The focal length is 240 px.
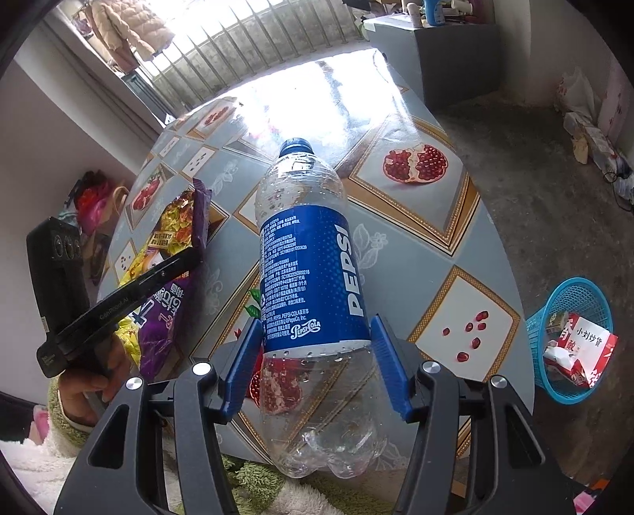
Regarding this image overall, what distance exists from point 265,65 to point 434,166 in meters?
2.377

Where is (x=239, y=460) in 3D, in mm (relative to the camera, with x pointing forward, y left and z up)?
(134, 58, -152)

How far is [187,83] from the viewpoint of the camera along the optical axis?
167.7cm

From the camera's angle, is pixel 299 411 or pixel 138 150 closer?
pixel 299 411

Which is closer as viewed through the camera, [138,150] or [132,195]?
[132,195]

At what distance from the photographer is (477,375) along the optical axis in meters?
0.110

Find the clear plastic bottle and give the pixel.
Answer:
(312, 285)

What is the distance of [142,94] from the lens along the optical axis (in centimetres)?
106.6

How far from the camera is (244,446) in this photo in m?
0.138

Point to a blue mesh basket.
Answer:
(571,300)

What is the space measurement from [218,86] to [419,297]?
2619mm

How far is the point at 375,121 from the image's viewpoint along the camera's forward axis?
22.3cm

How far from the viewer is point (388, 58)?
765 mm

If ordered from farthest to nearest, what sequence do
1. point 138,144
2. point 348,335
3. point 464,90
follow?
1. point 138,144
2. point 464,90
3. point 348,335

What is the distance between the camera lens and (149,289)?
15.6cm

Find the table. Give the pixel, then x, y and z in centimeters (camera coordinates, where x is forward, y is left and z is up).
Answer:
(428, 221), at (16.1, -8.2, 2.9)

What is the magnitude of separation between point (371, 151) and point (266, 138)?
0.474 ft

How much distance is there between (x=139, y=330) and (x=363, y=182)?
245 mm

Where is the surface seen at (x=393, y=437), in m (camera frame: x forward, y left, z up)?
(0.112, -0.047, -0.105)

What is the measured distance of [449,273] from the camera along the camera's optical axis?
0.142 m
